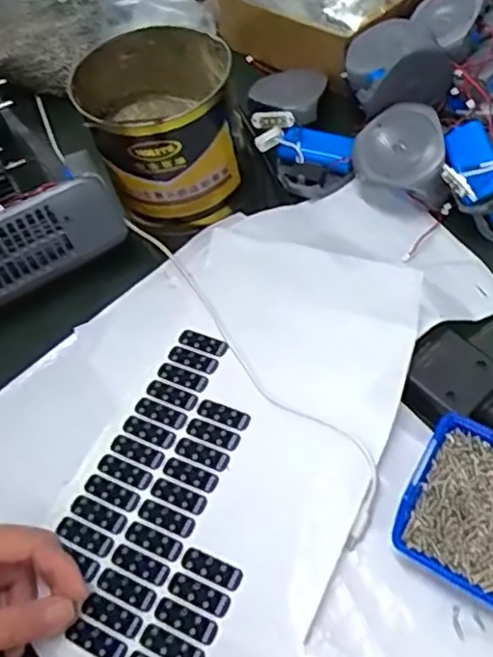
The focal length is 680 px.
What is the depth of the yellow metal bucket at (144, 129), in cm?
54.3
